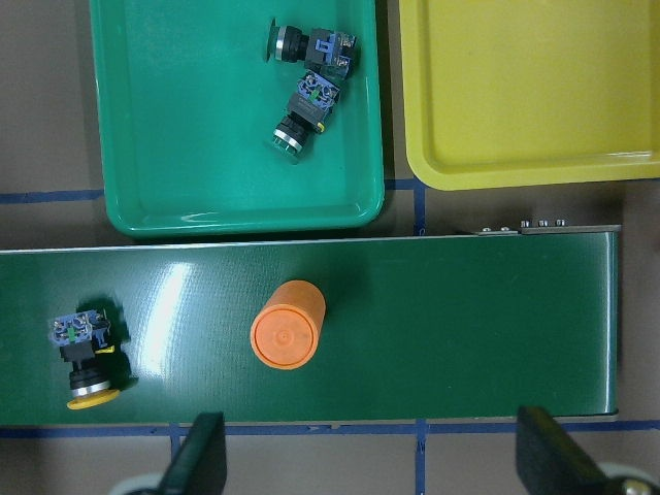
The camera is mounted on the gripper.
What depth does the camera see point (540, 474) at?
roughly 12.9 cm
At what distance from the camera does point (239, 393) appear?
roughly 40.0 cm
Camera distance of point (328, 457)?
roughly 47.5 cm
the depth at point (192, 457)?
roughly 11.8 cm
